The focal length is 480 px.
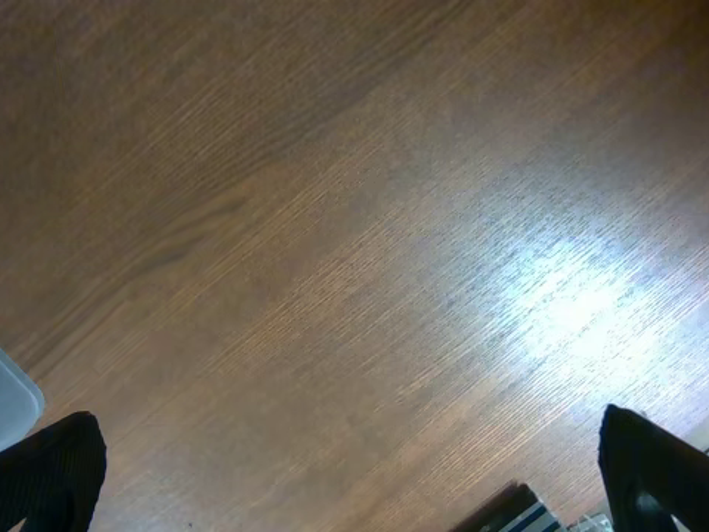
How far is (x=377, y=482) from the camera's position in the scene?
37.9 cm

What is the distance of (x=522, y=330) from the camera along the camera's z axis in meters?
0.369

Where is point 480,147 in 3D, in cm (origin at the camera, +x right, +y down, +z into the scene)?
(8.8, -8.3, 33.8)

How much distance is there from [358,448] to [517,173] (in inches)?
9.34

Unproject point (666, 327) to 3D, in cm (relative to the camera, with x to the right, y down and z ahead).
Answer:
(24.4, 4.8, 38.4)

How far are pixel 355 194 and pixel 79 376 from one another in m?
0.236

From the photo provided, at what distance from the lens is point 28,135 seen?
29.9cm

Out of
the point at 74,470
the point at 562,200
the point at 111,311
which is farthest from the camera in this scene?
the point at 562,200

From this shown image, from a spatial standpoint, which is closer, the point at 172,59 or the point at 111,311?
the point at 172,59

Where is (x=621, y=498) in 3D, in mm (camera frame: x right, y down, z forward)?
(48, 42, 89)

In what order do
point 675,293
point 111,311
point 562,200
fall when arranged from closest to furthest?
point 111,311 → point 562,200 → point 675,293

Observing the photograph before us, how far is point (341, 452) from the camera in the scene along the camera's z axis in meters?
0.371

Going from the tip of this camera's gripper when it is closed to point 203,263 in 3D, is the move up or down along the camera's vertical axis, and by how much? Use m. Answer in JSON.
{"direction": "up", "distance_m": 0.036}

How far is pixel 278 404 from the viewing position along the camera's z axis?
1.169ft

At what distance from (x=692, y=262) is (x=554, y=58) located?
0.189m

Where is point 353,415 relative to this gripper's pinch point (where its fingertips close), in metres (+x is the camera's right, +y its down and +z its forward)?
(0.004, 0.080, 0.271)

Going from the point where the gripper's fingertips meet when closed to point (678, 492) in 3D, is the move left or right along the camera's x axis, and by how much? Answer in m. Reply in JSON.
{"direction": "right", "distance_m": 0.053}

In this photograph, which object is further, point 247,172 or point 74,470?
point 247,172

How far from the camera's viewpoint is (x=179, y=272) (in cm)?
32.8

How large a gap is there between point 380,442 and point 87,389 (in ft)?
0.724

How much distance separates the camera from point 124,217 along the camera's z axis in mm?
317

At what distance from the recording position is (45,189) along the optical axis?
1.006ft

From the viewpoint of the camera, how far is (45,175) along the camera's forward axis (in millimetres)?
305

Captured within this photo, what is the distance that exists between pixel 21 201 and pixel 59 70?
90 millimetres

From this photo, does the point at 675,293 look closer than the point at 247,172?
No

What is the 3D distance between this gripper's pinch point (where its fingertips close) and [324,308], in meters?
0.252

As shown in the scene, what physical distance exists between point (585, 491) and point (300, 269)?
0.302m
